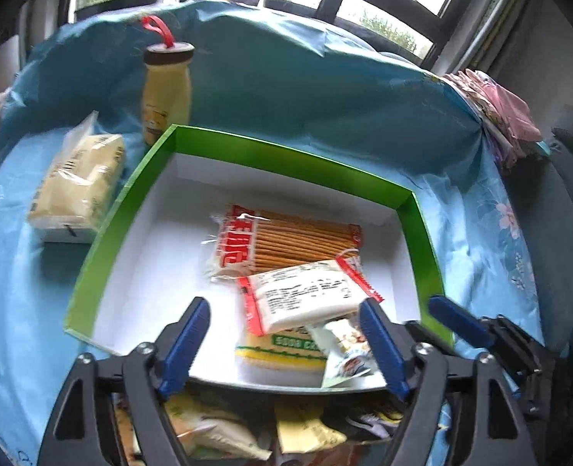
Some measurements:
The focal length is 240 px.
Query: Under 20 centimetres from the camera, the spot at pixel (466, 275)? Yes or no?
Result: no
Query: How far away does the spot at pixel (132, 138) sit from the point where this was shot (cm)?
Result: 26 centimetres
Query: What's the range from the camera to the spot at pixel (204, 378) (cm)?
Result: 9 centimetres
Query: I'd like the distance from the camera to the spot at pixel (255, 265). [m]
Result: 0.21 metres
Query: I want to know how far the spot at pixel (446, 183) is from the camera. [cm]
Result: 41 centimetres
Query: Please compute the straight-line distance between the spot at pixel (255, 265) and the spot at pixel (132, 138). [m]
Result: 0.26 metres
